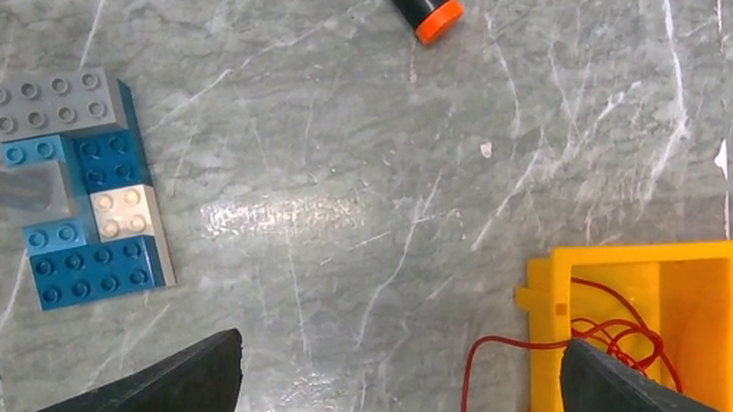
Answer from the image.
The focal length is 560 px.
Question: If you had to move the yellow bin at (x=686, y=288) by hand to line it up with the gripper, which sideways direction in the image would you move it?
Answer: Left

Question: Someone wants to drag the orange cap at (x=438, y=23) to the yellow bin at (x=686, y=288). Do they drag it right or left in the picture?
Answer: Right

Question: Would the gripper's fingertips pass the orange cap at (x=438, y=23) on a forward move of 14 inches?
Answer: Yes

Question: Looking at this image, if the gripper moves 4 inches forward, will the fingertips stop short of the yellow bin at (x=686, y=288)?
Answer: Yes

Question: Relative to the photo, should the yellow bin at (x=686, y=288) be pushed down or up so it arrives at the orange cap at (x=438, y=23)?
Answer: Up

